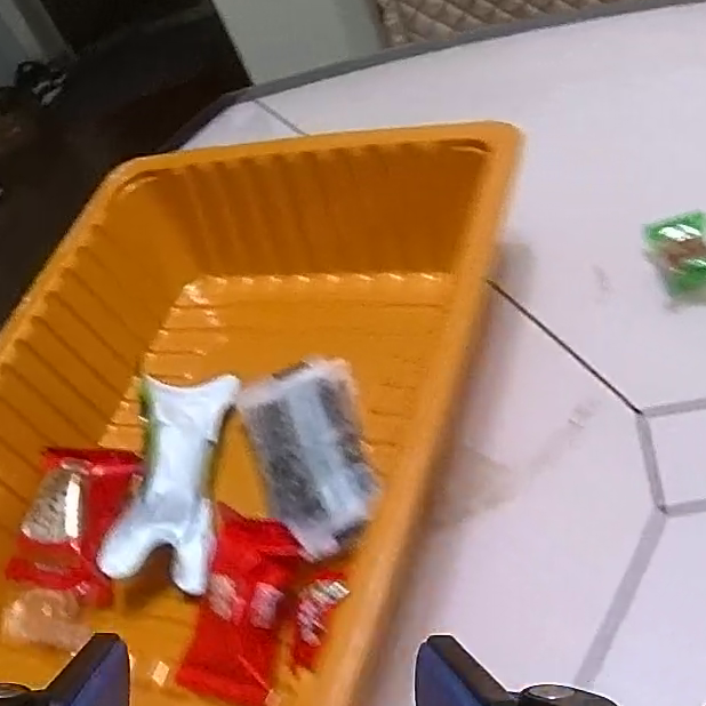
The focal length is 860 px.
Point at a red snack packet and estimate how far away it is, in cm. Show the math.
Position in the image: (258, 558)
Endpoints: (203, 598), (282, 618)
Size in the image = √((282 − 203)² + (618 − 598)²) = 81 px
Physical size ≈ 2.8 cm
Depth = focal length × physical size ÷ size in the image = 860 × 2.8 ÷ 81 = 29.7 cm
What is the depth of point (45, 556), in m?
0.34
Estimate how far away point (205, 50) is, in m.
2.54
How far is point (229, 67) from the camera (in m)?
2.38
